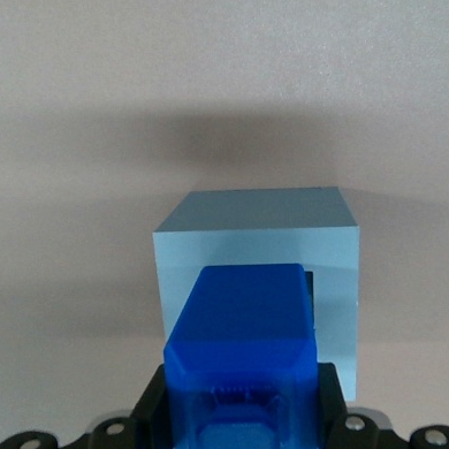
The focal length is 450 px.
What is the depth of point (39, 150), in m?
0.262
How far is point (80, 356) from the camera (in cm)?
30.3
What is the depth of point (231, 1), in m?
0.237
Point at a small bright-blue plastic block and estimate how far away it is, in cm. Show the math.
Position in the image: (241, 348)
Endpoints: (166, 378), (317, 371)
Apparent size = sqrt((317 - 166)^2 + (378 - 371)^2) = 151 px
Actual size ≈ 4.6 cm
Distance = focal length * actual size / apparent size = 450 * 4.6 / 151 = 13.7 cm
